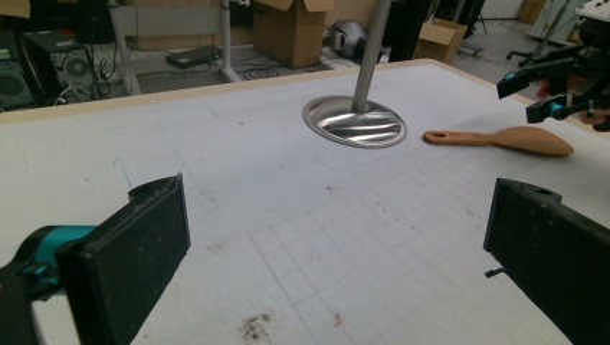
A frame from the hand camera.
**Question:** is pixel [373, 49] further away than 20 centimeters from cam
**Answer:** yep

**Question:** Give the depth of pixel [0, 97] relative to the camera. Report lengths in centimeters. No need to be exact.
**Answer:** 118 centimeters

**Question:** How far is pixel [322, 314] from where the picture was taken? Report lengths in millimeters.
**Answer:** 217 millimeters

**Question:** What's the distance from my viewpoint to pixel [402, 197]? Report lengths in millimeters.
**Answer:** 327 millimeters

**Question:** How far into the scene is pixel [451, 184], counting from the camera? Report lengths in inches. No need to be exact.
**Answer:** 14 inches

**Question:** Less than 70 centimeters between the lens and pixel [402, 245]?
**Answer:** yep

